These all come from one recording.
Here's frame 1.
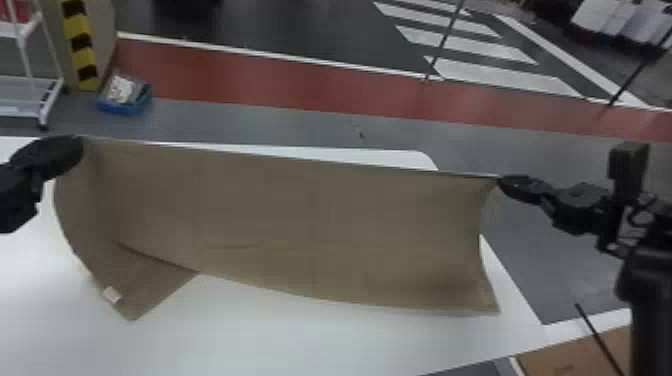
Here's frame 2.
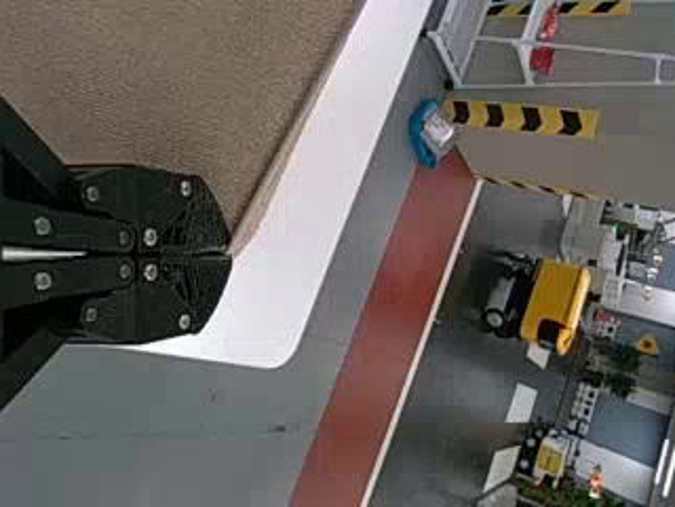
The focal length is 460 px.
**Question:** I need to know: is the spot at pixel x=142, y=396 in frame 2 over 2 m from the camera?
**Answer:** No

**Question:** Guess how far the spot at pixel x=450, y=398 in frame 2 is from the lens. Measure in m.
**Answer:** Along the camera's viewing axis, the spot at pixel x=450, y=398 in frame 2 is 3.82 m out.

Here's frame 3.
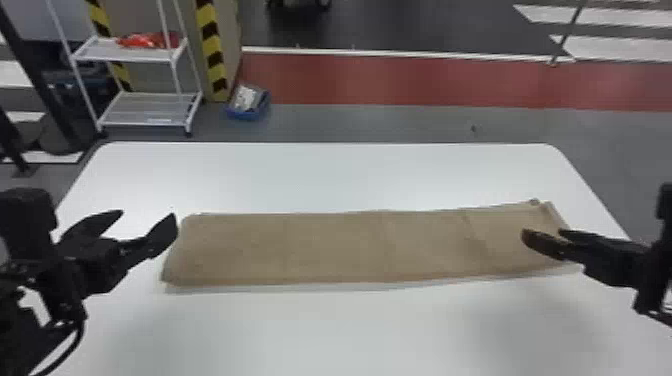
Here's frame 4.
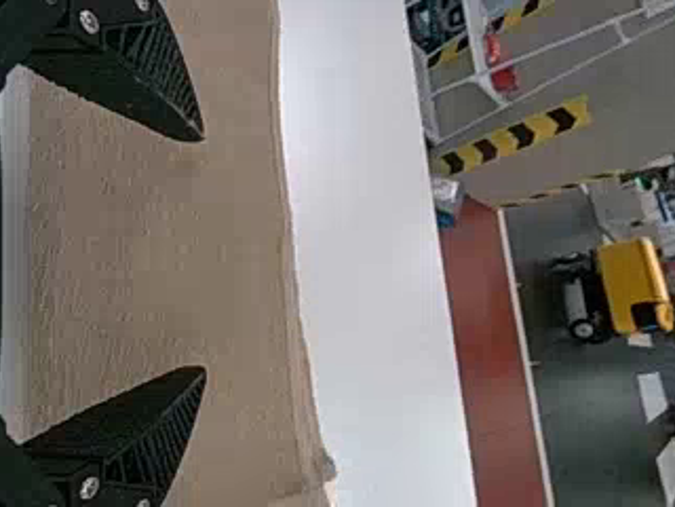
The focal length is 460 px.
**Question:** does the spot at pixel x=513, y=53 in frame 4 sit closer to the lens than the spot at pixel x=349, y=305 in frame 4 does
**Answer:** No

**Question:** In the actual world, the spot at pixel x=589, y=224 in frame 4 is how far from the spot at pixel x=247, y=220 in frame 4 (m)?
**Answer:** In the real scene, the spot at pixel x=589, y=224 in frame 4 and the spot at pixel x=247, y=220 in frame 4 are separated by 6.05 m, point to point.

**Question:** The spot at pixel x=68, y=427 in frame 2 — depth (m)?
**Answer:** The z-distance from the camera to the spot at pixel x=68, y=427 in frame 2 is 1.25 m.

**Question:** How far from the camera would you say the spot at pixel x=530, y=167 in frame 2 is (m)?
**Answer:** Looking through the camera, the spot at pixel x=530, y=167 in frame 2 is about 2.55 m away.

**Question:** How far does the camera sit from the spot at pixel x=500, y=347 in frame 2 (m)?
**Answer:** Seen from the camera, the spot at pixel x=500, y=347 in frame 2 lies at a depth of 4.80 m.

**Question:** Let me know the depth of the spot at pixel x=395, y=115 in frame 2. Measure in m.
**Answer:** Judging by eye, the spot at pixel x=395, y=115 in frame 2 is 2.10 m from the camera.

